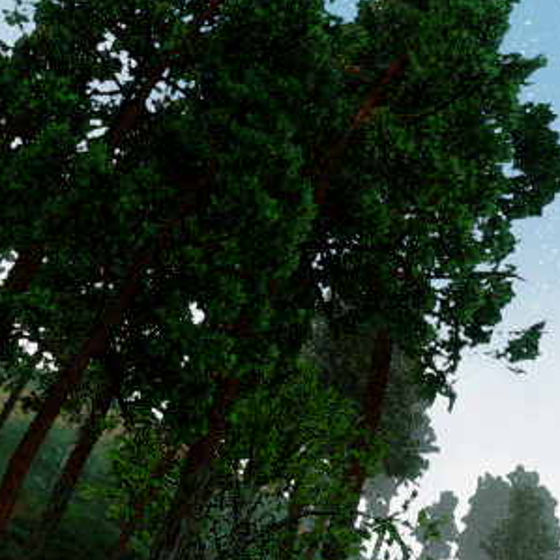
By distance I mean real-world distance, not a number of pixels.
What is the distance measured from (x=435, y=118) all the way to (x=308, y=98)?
7.90 metres

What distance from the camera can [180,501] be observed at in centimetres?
1851

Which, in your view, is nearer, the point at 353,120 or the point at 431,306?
the point at 431,306

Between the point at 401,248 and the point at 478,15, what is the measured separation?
10080 mm

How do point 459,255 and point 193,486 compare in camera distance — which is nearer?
point 193,486

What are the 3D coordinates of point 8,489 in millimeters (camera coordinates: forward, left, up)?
(12590, 5846, -4464)

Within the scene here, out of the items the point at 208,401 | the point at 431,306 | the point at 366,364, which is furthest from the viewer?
the point at 366,364

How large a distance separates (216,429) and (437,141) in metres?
16.6

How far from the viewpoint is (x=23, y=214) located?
15.8 metres

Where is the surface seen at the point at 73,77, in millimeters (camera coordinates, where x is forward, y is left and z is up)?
(21348, 7857, 7784)

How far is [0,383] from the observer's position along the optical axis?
41.0ft

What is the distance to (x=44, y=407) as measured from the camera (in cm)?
1358

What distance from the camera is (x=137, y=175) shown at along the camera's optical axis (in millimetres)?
17140

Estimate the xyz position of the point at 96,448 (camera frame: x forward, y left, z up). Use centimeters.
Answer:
(7475, 2319, -2081)

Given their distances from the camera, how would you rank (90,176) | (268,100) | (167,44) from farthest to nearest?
(268,100), (167,44), (90,176)

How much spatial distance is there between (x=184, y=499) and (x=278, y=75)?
13.9 metres

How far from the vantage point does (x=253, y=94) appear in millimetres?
18468

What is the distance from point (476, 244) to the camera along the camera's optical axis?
26.1 m

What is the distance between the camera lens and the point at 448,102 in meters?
24.9

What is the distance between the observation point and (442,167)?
2500 cm

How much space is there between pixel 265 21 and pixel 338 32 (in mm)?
3952

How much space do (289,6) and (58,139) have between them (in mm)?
10173

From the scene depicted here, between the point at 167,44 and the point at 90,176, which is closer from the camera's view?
the point at 90,176
